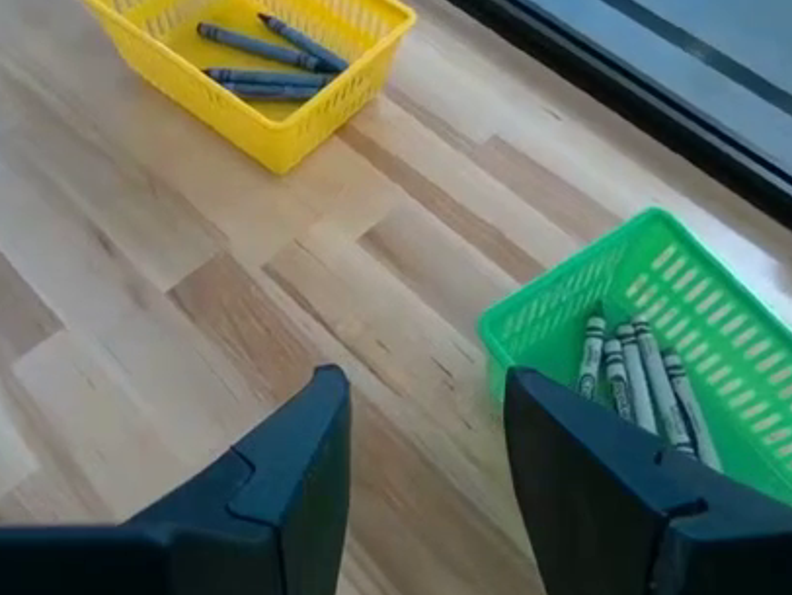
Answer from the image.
Determine whether the green bin @ (716, 373) is within 400mm of the end-effector fingertips. (Y/N)
Y.

Should you shift left or right to be lined up with the yellow bin @ (252, 41)?
Left.

tcp to the yellow bin @ (252, 41) along the approach axis, how far
Around 323mm.

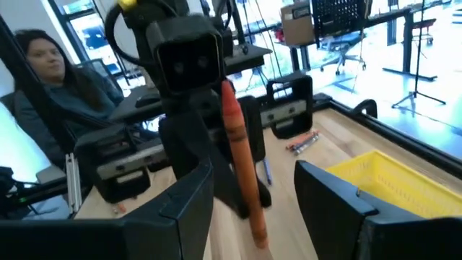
Determine whether the yellow bin @ (393, 180) is within 160mm of the end-effector fingertips. (Y/N)
N.

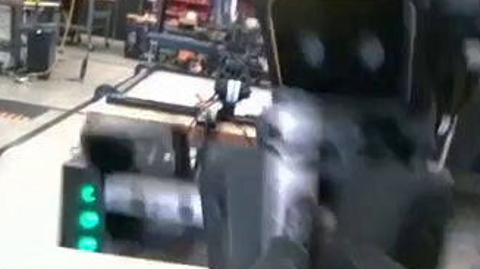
Determine whether the crayon @ (286, 191) is within 13mm of the end-effector fingertips. (Y/N)
N.

